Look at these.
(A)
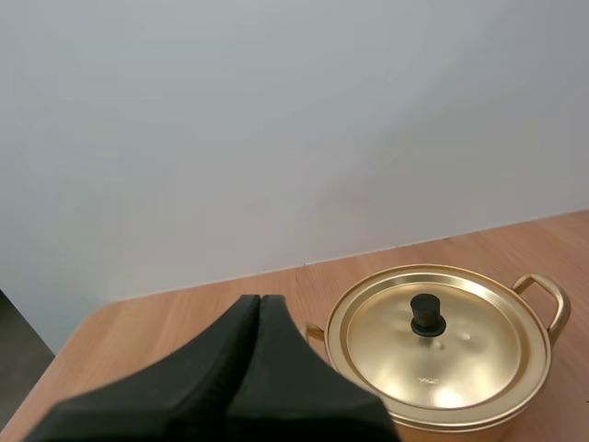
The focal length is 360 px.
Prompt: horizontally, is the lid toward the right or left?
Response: right

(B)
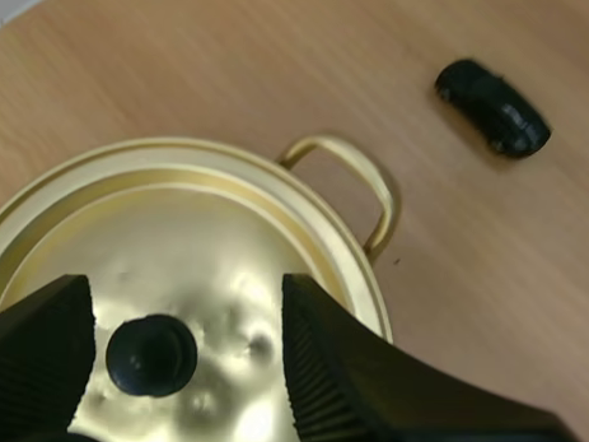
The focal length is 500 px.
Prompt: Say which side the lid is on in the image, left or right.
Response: left

